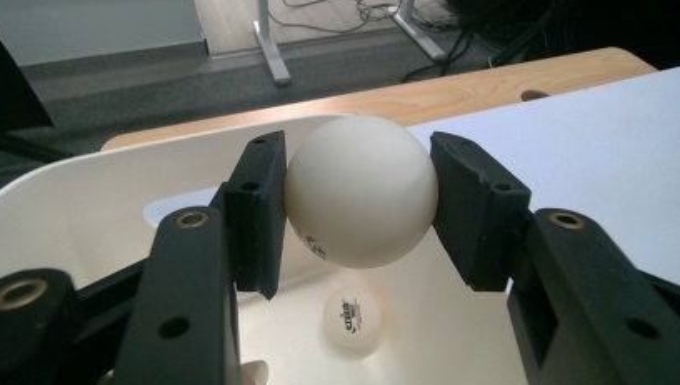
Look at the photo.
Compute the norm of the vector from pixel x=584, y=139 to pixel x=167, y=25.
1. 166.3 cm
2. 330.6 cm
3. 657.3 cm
1. 166.3 cm
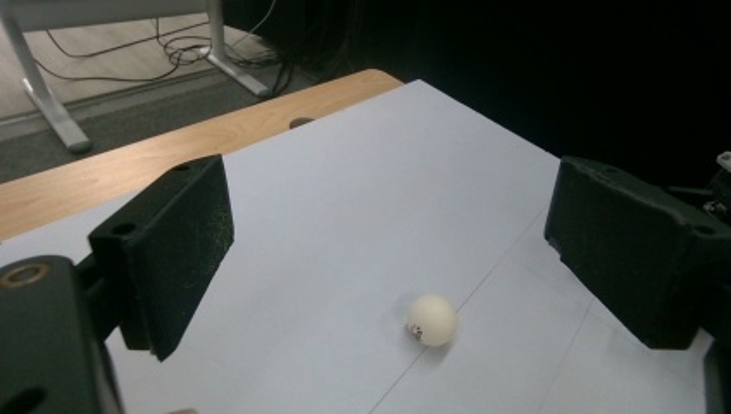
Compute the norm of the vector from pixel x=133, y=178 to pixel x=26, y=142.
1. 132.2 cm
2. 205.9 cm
1. 132.2 cm
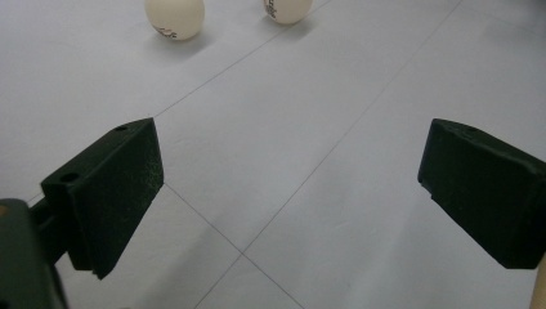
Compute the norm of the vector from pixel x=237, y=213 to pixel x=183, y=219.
2.5 cm
